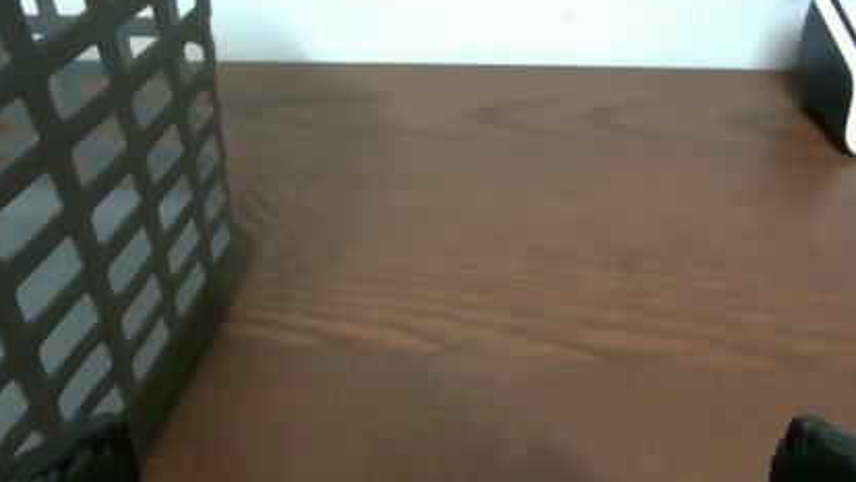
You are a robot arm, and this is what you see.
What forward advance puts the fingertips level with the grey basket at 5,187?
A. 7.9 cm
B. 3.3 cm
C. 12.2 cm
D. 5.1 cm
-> A
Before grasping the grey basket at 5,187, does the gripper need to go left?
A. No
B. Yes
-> B
